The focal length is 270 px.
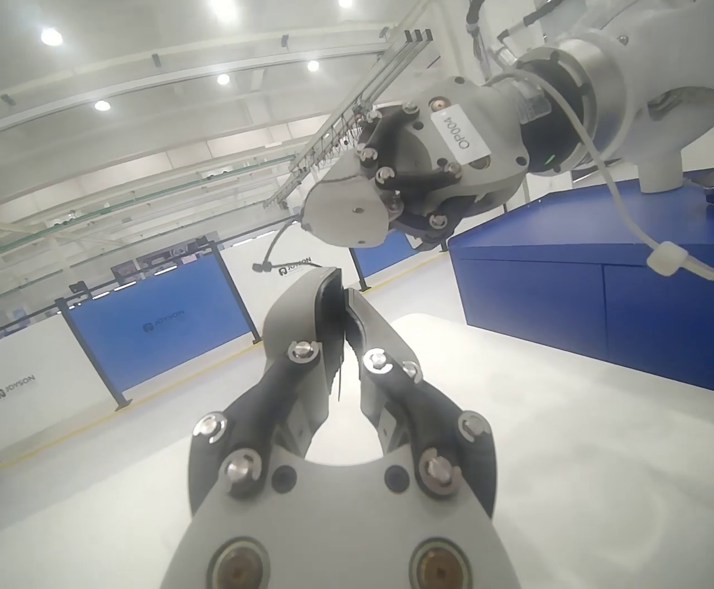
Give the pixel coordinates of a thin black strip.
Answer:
[338, 379]

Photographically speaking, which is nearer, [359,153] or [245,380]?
[359,153]

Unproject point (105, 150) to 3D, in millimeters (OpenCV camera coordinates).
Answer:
(-3718, -2217, 3837)

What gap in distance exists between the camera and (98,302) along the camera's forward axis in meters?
2.418

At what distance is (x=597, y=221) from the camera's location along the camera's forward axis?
0.448 meters

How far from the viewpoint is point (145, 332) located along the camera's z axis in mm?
2605

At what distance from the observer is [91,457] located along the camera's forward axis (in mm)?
1833

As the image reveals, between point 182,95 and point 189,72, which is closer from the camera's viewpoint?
point 189,72

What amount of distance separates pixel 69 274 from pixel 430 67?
22.154 ft

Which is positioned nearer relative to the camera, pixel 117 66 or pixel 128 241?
pixel 117 66

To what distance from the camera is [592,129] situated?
13.6cm

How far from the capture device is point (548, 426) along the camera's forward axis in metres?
0.292

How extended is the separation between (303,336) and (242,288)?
120.43 inches

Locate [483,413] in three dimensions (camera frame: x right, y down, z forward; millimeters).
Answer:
(179, 155, 343)

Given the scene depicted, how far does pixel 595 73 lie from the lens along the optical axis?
123mm

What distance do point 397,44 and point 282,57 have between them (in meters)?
1.729

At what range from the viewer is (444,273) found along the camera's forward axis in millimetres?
3058

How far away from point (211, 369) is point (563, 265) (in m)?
3.019
